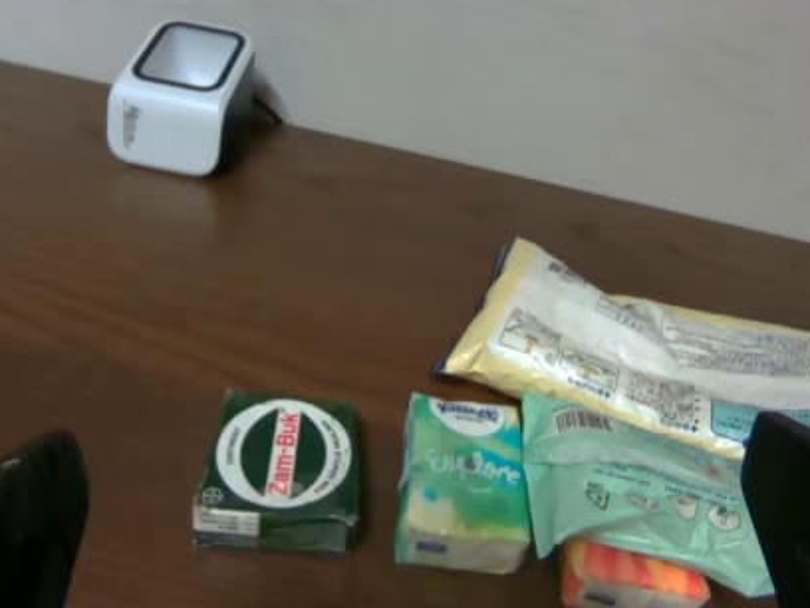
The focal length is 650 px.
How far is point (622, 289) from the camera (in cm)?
46.7
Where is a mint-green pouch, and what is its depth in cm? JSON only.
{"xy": [628, 487], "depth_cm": 24.3}
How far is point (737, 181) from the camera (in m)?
0.588
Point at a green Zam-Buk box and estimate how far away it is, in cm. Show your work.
Position in the image: (278, 491)
Endpoints: (273, 549), (282, 399)
Apparent size = sqrt((282 - 273)**2 + (549 - 399)**2) = 150 px
True size ~ 6.2 cm
Distance from the camera = focal length * true size / apparent size = 650 * 6.2 / 150 = 26.9 cm
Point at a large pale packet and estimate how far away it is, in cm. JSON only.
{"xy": [675, 368], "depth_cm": 34.6}
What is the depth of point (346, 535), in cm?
25.1
